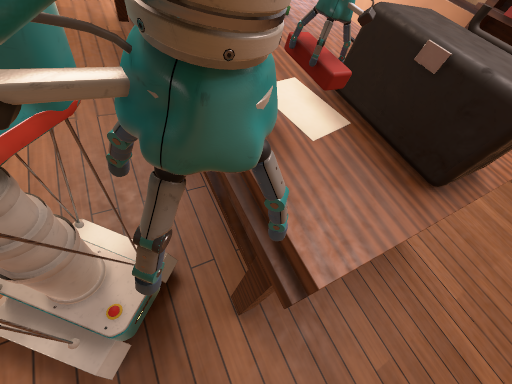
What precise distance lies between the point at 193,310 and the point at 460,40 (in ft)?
4.238

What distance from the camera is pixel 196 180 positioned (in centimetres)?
143.5

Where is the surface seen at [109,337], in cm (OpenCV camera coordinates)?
(-46.2, 45.9, 73.9)

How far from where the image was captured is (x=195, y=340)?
0.972 metres

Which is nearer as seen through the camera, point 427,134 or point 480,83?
point 480,83

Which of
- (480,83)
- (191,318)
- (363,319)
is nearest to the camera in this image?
(480,83)

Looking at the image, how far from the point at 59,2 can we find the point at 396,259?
3.666 meters

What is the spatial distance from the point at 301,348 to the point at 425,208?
81.6 cm

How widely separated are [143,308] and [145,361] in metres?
0.241

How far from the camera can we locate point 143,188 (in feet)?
4.335

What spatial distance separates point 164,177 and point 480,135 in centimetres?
72.3

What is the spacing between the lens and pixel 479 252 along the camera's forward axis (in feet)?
5.342

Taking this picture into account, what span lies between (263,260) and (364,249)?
0.219 meters

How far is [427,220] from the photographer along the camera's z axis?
59.9 cm

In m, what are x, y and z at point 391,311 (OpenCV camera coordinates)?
(0.716, 0.632, 1.237)

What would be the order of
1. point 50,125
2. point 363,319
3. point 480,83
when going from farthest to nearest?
point 363,319, point 480,83, point 50,125

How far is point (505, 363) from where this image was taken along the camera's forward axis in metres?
1.215

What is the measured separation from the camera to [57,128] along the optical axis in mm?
1422

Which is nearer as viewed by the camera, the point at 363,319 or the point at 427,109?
the point at 427,109

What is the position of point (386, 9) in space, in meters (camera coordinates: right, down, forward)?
(0.367, -0.513, 0.658)

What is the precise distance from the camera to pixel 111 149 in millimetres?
173

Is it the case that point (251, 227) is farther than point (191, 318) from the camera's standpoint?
No

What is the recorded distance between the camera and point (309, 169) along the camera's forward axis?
0.608 m
